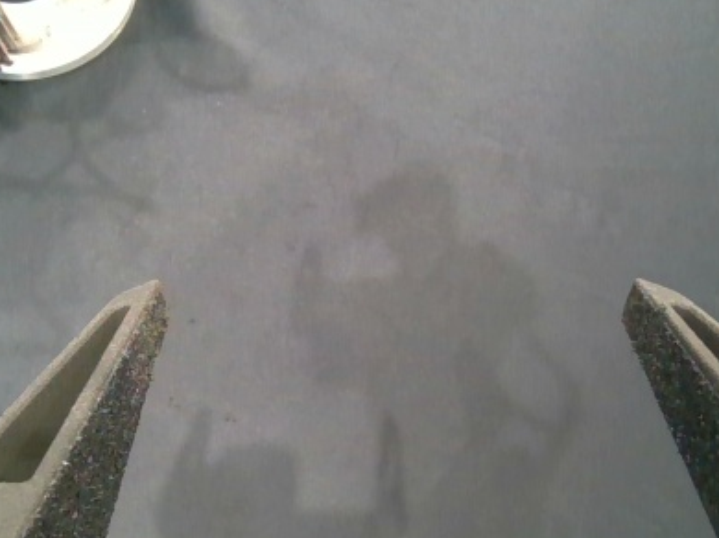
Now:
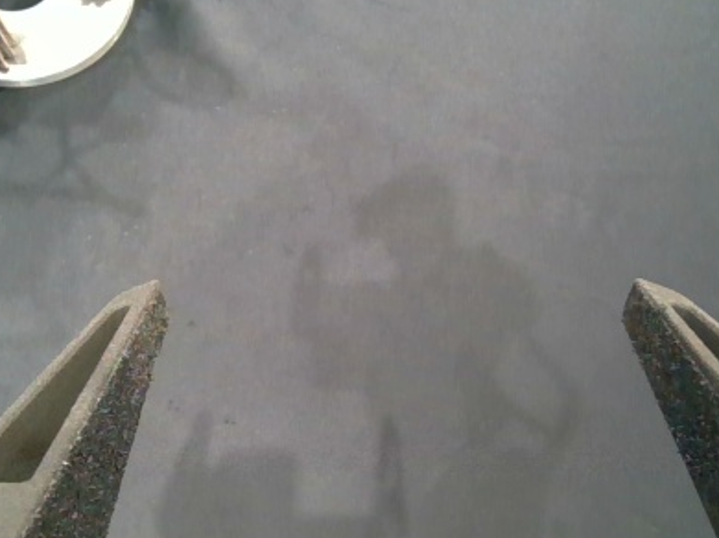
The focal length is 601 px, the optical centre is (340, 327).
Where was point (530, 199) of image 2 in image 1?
[532, 197]
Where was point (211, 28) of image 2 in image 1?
[212, 23]
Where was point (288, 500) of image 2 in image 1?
[289, 498]
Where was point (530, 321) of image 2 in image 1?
[532, 319]
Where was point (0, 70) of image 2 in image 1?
[4, 63]
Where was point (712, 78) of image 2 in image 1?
[717, 75]
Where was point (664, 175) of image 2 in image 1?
[668, 173]
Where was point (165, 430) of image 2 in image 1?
[165, 427]
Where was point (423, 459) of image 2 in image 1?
[424, 457]
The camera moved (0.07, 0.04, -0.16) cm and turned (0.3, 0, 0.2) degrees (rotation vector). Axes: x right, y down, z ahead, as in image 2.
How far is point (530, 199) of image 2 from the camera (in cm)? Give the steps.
Match in image 1: (532, 197)
Lens distortion: small
Without the rotation = (532, 197) rotated by (-0.3, 0, -0.2) degrees = (531, 200)
Disparity in x = 531 - 530 = 1 px, too small to triangulate
Estimated depth: about 37.7 cm
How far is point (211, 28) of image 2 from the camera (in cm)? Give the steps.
Match in image 1: (212, 23)
Lens distortion: small
Without the rotation = (212, 23) rotated by (-0.3, 0, -0.2) degrees = (211, 27)
Disparity in y = 27 - 28 = -1 px, too small to triangulate
Estimated depth: about 36.9 cm
